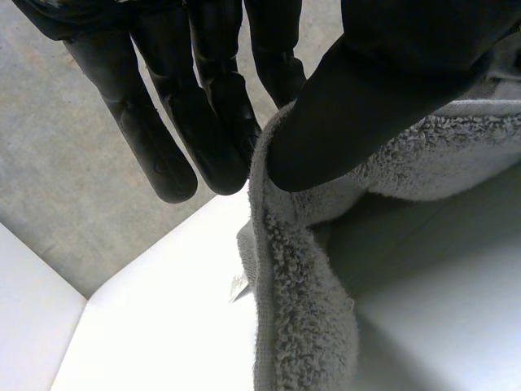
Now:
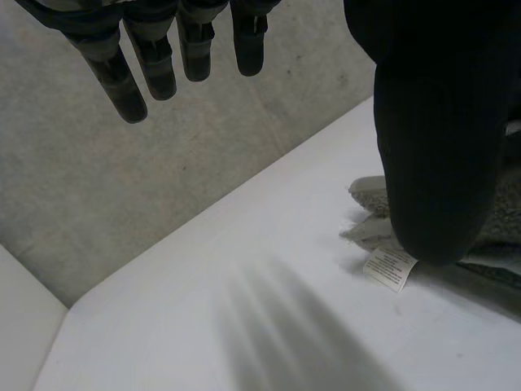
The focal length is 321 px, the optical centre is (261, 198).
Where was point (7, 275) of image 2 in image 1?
[33, 271]
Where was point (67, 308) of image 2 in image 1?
[87, 299]
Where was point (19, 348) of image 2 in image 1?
[48, 331]
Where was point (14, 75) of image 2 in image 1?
[27, 95]
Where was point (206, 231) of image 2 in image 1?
[204, 224]
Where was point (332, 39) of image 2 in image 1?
[313, 39]
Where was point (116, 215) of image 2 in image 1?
[124, 214]
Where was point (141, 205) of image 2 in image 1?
[146, 204]
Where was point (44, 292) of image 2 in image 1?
[65, 286]
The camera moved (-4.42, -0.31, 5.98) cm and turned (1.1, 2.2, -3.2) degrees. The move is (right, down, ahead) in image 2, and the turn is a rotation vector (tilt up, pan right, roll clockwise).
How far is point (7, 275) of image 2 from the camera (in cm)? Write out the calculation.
Match in image 1: (33, 271)
Lens distortion: small
With the camera's turn undone = (33, 271) rotated by (-1.1, -2.2, 3.2) degrees = (9, 266)
Disparity in y = 266 - 275 = -9 px, too small to triangulate
Depth by eye: about 55.1 cm
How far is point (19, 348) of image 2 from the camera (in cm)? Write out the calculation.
Match in image 1: (48, 331)
Lens distortion: small
With the camera's turn undone = (48, 331) rotated by (-1.1, -2.2, 3.2) degrees = (20, 329)
Disparity in y = 329 - 348 = -19 px
Pixels from centre = 329 - 198 = 131 px
Depth = (focal length * move down - pixels from centre * move ahead) / disparity = (321 * (-0.31) - 131 * 5.98) / (-19) = (-99.51 - 783.38) / (-19) = -882.89 / (-19) = 46.5 cm
